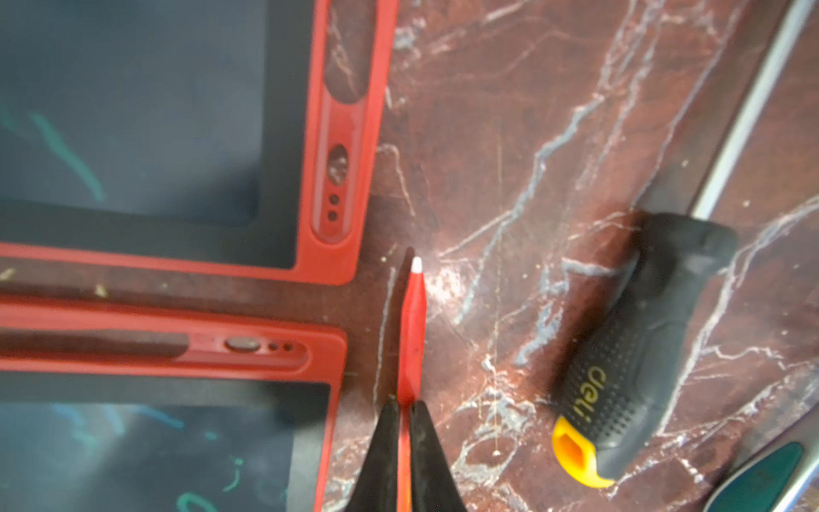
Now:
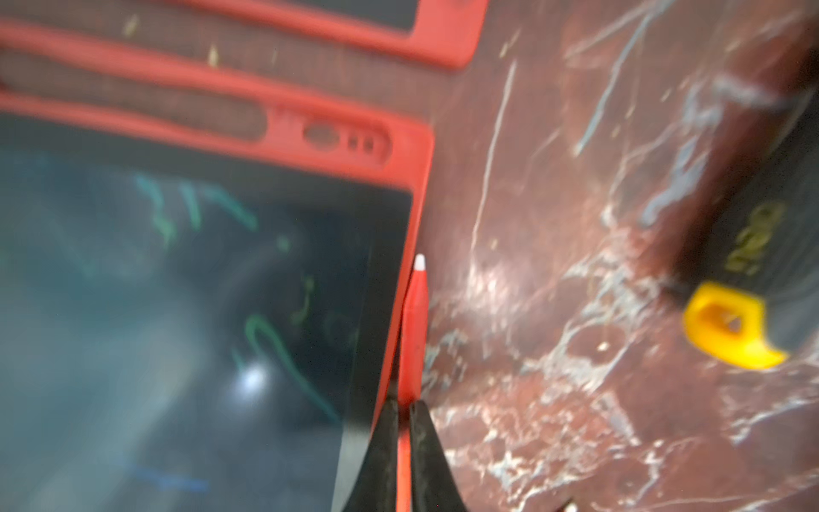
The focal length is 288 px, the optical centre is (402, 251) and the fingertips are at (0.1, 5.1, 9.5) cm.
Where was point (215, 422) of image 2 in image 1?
out of view
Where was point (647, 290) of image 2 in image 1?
[527, 408]
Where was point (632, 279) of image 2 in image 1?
[514, 403]
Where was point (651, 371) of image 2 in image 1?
[538, 462]
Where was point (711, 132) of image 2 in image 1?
[564, 296]
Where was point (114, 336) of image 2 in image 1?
out of view
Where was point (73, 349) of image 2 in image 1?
out of view
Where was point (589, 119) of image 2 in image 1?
[464, 298]
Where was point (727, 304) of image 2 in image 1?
[574, 440]
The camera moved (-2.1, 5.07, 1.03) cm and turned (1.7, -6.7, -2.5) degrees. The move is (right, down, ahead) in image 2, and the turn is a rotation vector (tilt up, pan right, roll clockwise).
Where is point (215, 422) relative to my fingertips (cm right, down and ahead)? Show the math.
Same point in image 1: out of view, so can't triangulate
Estimated depth ≈ 9.3 cm
Right of the camera ≈ -6.1 cm
Down from the camera ≈ 5.2 cm
From the fingertips = (right, down, depth) − fingertips = (-6.1, 5.2, 9.3) − (0.1, 5.1, 9.5) = (-6.2, 0.1, -0.2) cm
Would closing now pinch that exact spot? no
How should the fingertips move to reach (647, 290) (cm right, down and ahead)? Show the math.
Same point in image 1: (527, 408)
Lens distortion: small
Without the rotation = (527, 408) rotated by (-1.7, 6.7, 2.5) degrees = (564, 436)
Parallax in y = 436 − 290 = 146 px
Pixels from centre = 436 − 251 = 185 px
Depth = (focal length × move down − pixels from centre × move ahead) ÷ parallax = (288 × 5.07 − 185 × 1.03) ÷ 146 = (1460.16 − 190.55) ÷ 146 = 1269.61 ÷ 146 = 8.7 cm
Right of the camera = (x − centre x) × depth ÷ focal length = (647 − 402) × 8.7 ÷ 288 = 7.4 cm
Down from the camera = (y − centre y) × depth ÷ focal length = (290 − 251) × 8.7 ÷ 288 = 1.2 cm
From the fingertips = (right, down, depth) − fingertips = (7.4, 1.2, 8.7) − (0.1, 5.1, 9.5) = (7.3, -3.9, -0.8) cm
Would closing now pinch that exact spot? no
